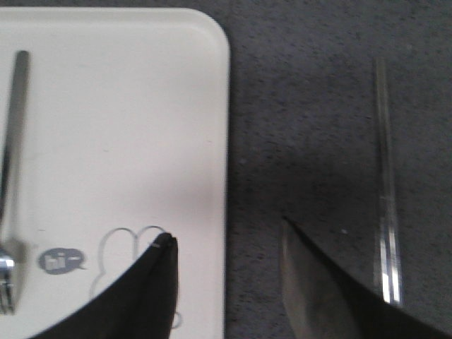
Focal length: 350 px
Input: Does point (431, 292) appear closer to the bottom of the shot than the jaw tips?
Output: Yes.
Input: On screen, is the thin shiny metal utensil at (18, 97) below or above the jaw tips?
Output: The thin shiny metal utensil at (18, 97) appears above the jaw tips in the photo.
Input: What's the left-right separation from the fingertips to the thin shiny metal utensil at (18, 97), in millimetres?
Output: Something like 151 mm left.
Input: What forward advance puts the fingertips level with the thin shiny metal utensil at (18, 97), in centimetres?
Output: 15.1 cm from the fingertips.
